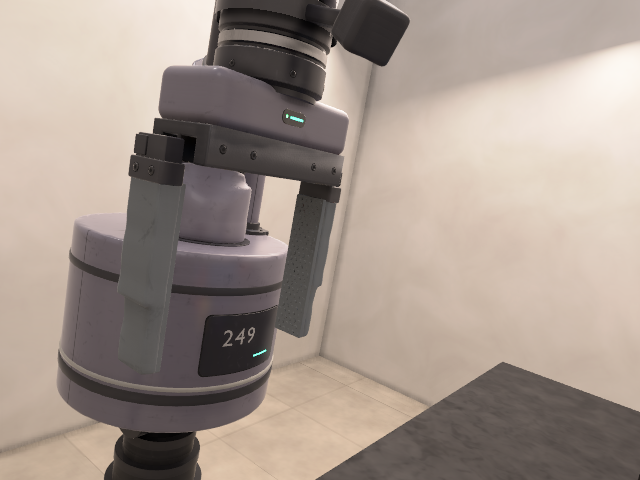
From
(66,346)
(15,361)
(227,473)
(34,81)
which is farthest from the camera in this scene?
(227,473)

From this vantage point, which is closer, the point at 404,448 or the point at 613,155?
the point at 404,448

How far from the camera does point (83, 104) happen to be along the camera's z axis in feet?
5.268

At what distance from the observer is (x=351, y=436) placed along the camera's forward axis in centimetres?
215.1

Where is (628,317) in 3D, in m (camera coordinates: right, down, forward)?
(1.288, 0.324, 2.048)

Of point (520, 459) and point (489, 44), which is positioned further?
point (489, 44)

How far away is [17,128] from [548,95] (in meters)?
2.120

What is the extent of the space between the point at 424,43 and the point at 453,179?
0.753 metres

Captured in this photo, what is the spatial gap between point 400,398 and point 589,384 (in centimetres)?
91.8

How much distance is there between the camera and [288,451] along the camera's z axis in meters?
1.952

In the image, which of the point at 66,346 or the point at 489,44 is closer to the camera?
the point at 66,346

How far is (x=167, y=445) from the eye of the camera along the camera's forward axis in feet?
2.625

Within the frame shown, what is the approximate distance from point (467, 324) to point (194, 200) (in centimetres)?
203.7

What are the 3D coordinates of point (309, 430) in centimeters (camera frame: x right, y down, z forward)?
(-4.6, 83.1, 213.8)

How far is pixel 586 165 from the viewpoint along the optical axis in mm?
2144

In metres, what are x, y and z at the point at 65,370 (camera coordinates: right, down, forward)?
(-0.368, 0.189, 0.709)

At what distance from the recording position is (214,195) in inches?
28.60

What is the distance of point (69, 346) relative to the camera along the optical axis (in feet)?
2.312

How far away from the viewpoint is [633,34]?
6.688 ft

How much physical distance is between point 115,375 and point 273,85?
0.550 meters

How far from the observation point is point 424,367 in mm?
2608

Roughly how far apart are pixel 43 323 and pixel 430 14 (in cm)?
231.1

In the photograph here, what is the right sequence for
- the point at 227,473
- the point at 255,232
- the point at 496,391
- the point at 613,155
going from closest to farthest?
the point at 255,232, the point at 496,391, the point at 227,473, the point at 613,155
